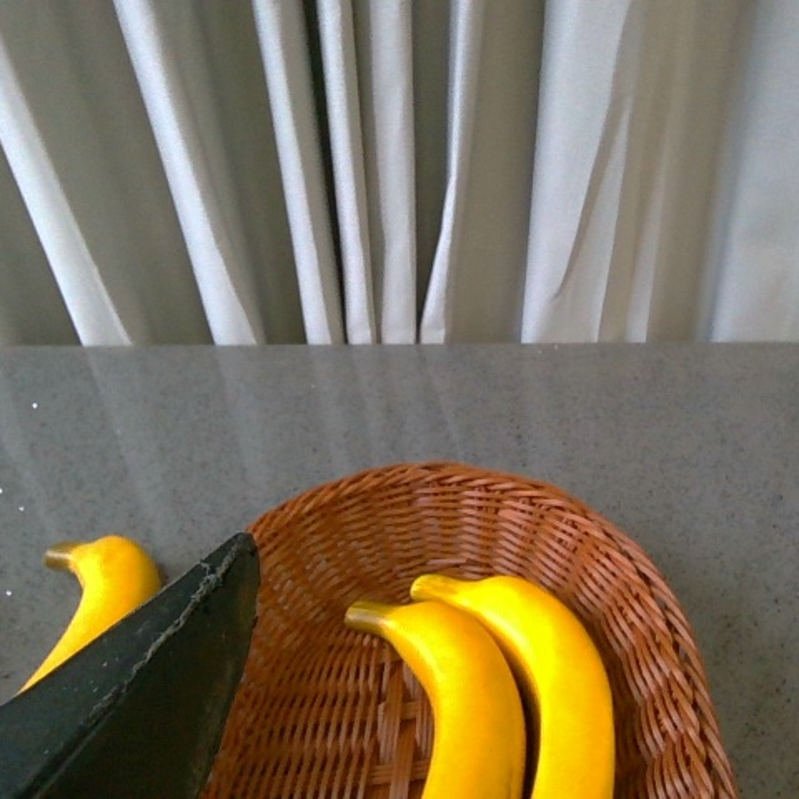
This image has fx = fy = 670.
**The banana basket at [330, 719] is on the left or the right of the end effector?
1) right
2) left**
2

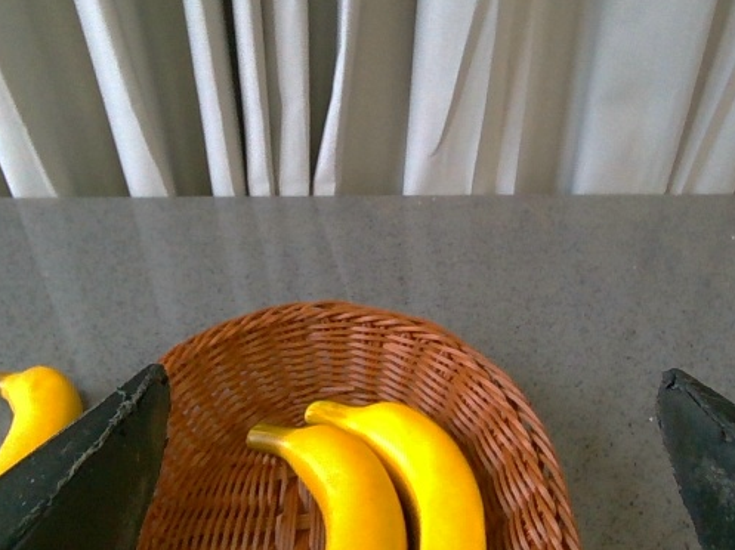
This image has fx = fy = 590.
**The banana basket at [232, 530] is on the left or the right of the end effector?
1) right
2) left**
2

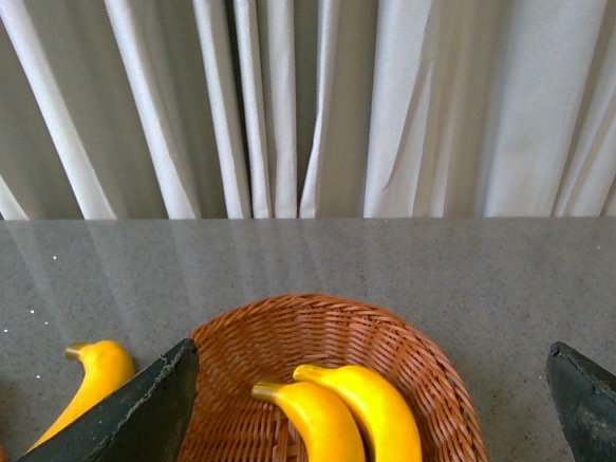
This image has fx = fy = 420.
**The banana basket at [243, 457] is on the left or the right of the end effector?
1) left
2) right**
1

